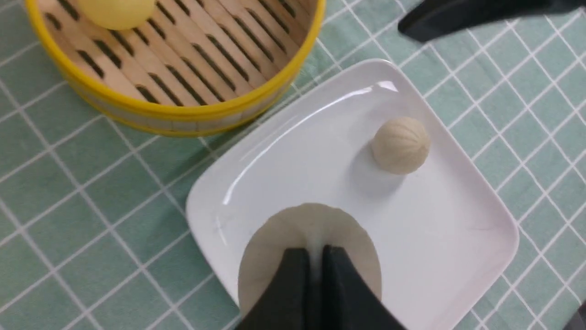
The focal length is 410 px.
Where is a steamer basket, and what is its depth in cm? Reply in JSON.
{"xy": [184, 74], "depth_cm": 34.0}
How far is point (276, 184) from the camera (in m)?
0.36
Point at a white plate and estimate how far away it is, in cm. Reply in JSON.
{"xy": [434, 218], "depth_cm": 39.4}
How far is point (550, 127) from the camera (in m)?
0.45
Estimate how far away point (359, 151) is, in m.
0.39
